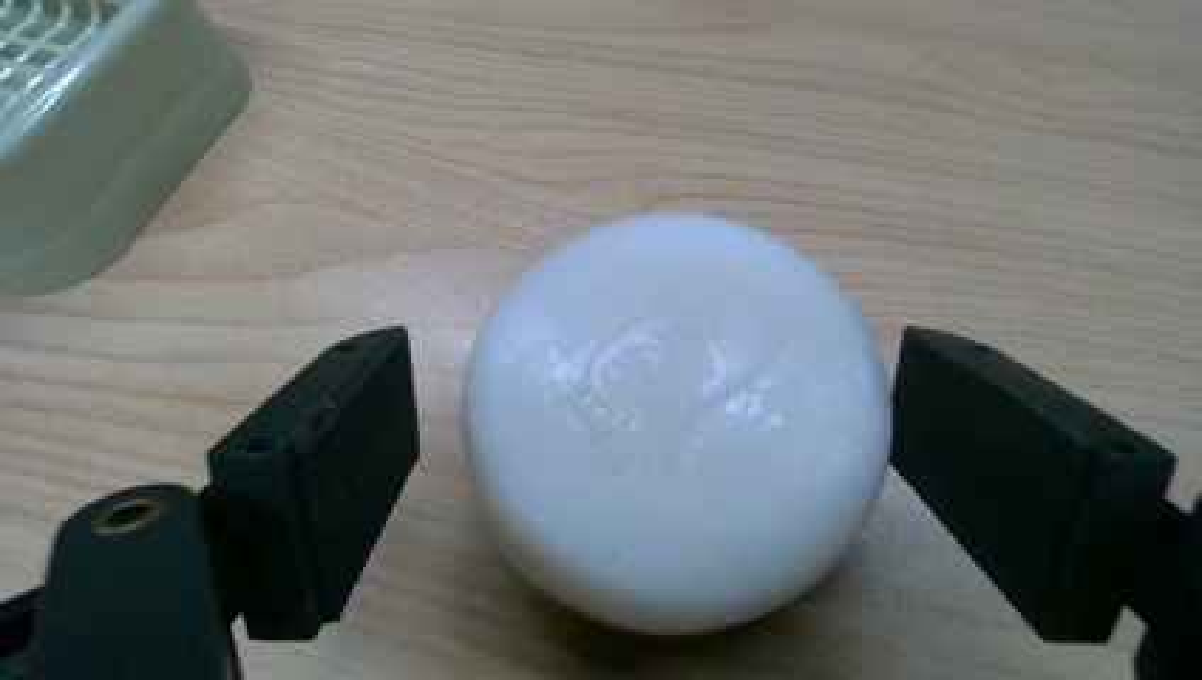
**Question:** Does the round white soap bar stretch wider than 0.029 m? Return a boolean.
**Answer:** true

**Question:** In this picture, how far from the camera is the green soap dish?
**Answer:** about 0.138 m

